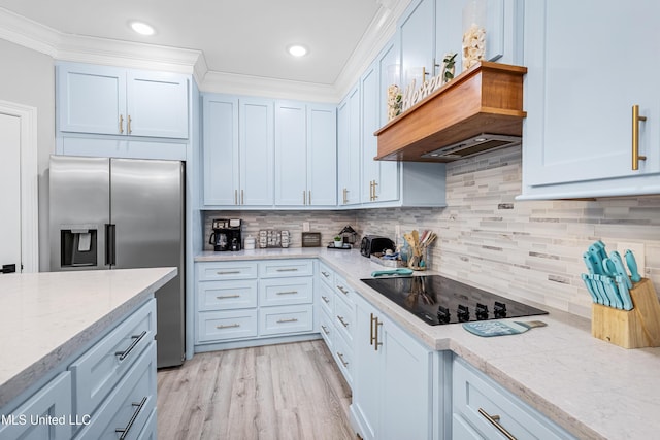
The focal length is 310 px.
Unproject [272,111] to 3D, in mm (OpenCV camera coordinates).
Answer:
(-600, -1136, 3203)

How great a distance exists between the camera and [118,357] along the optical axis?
0.99 meters

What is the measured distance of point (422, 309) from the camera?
124cm

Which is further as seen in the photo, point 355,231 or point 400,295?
point 355,231

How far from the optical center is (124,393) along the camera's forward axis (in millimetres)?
1019

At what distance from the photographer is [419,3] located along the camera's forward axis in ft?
5.29

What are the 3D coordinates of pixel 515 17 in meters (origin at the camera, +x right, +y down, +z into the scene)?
(0.62, -0.68, 1.02)

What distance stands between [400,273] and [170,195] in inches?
76.2

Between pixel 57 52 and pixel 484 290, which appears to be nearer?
pixel 484 290

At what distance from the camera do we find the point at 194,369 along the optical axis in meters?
2.52

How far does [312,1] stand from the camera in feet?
6.59

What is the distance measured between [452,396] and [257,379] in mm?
1796

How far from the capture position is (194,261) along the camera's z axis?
9.06ft

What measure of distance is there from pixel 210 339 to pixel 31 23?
282cm

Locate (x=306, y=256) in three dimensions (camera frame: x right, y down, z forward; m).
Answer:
(-0.23, 0.36, 3.01)

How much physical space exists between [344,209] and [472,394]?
259 centimetres

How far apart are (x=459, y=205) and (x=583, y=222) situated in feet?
2.42

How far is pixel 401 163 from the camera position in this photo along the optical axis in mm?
1947

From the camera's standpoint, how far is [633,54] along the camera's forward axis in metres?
0.69

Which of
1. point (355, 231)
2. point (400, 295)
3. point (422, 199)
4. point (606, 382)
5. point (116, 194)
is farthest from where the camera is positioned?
point (355, 231)

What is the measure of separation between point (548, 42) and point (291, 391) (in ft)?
7.74

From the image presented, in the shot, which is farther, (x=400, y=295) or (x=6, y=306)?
(x=400, y=295)

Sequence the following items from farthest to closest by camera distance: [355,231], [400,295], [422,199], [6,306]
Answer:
[355,231] → [422,199] → [400,295] → [6,306]
